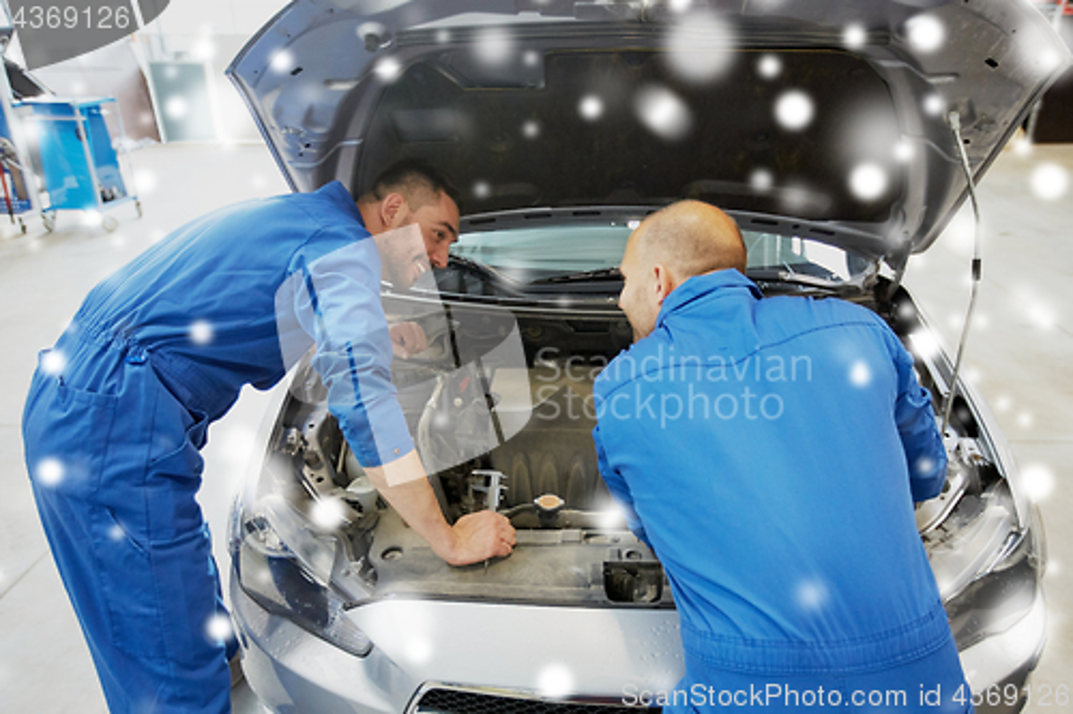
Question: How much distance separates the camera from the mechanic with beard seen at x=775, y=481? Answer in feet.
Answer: 4.1 ft

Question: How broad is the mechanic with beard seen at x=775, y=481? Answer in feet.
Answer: 1.5 ft

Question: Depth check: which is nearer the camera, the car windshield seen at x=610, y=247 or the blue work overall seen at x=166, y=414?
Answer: The blue work overall

